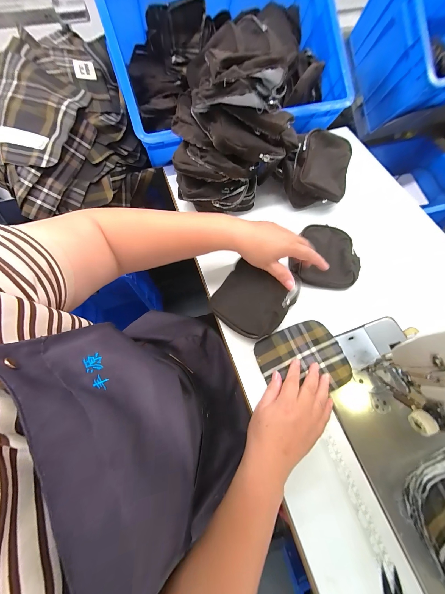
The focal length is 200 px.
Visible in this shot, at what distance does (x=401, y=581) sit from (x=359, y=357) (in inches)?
10.17

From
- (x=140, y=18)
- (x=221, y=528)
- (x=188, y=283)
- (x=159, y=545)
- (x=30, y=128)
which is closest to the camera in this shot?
(x=159, y=545)

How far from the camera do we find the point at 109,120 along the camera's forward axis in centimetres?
44.6

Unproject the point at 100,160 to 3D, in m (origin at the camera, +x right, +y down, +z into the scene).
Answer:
(-0.276, -0.310, 0.458)

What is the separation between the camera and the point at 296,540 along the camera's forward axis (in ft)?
0.868

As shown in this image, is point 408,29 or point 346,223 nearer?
point 346,223

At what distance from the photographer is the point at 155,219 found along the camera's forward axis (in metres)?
0.293

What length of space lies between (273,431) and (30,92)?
755mm

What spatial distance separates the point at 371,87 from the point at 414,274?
0.649 m

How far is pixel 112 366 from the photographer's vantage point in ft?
0.749

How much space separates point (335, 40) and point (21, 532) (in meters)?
0.927

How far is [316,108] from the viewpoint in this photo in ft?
1.596

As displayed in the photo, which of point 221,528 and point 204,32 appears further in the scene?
point 204,32

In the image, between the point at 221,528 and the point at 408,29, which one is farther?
the point at 408,29

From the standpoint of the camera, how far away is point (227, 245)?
0.299 meters

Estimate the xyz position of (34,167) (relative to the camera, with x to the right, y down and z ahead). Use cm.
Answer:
(-37.0, -25.4, 39.7)

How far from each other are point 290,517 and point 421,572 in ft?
0.516

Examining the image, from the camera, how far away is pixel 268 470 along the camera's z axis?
244mm

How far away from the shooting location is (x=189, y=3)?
46.0 centimetres

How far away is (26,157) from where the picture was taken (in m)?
0.396

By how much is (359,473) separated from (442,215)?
0.911 metres

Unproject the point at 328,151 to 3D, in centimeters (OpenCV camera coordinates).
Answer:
(22.2, -30.5, 42.2)

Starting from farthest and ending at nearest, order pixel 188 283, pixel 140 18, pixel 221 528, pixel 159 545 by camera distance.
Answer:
pixel 188 283 > pixel 140 18 > pixel 221 528 > pixel 159 545
